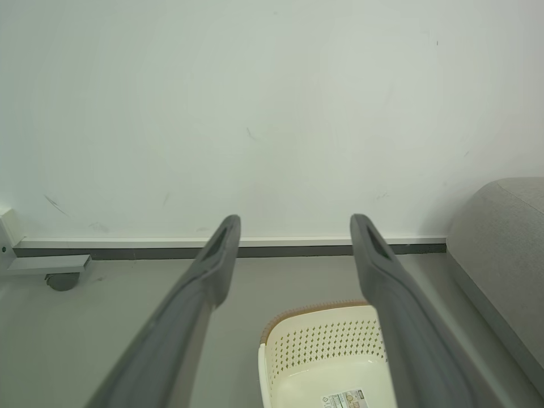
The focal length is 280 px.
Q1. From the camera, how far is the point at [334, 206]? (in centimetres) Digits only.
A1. 72.8

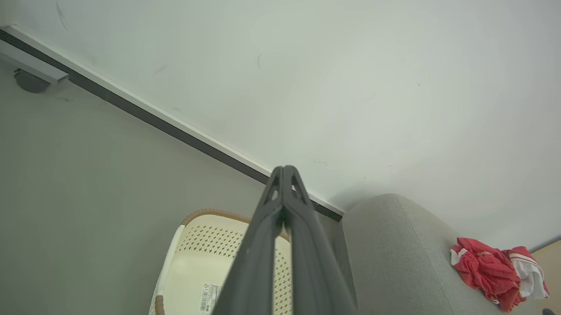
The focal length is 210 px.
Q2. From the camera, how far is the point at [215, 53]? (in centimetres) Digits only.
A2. 52.0

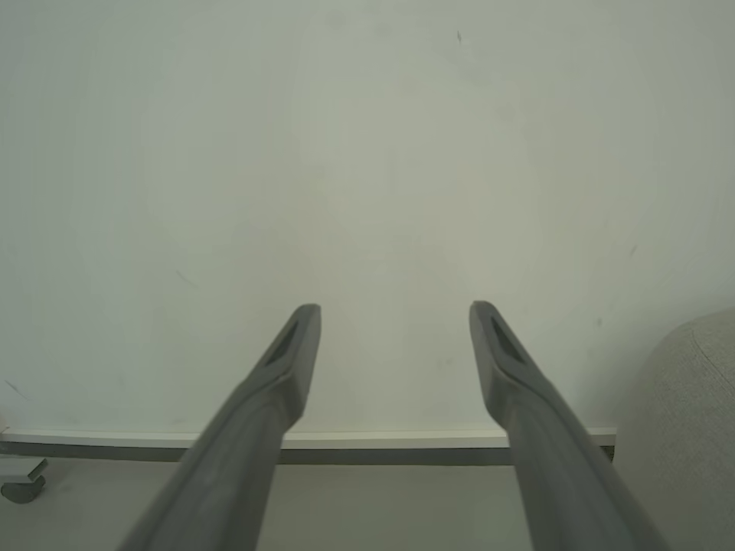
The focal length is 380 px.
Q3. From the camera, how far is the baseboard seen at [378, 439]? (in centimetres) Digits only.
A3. 55.6

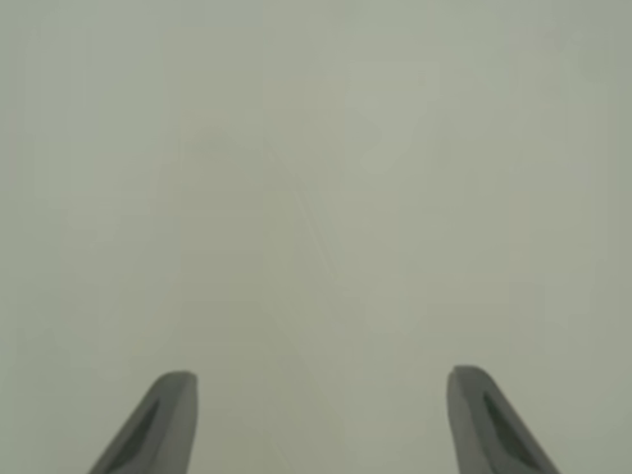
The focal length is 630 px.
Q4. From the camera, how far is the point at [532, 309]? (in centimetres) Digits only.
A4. 41.2

